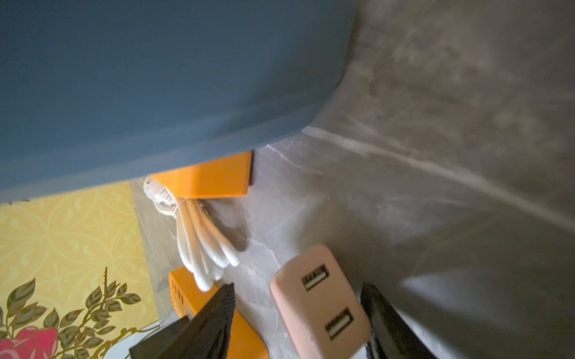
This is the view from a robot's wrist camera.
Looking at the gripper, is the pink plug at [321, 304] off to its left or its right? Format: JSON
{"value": "right"}
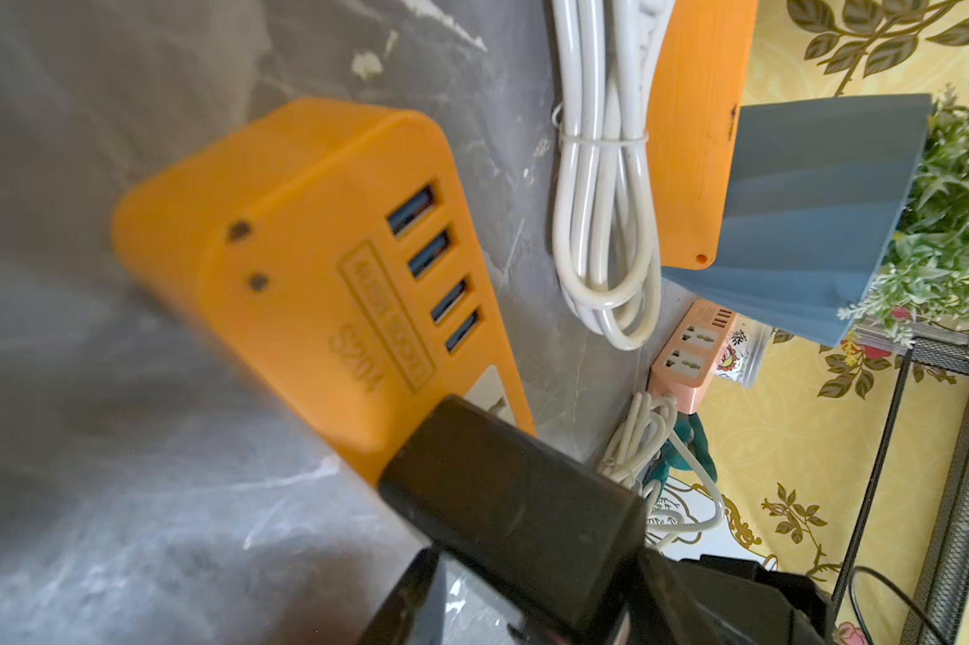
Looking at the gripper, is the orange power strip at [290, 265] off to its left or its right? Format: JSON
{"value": "left"}
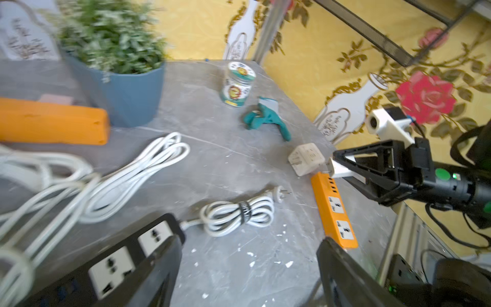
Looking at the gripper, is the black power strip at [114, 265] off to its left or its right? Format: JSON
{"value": "left"}
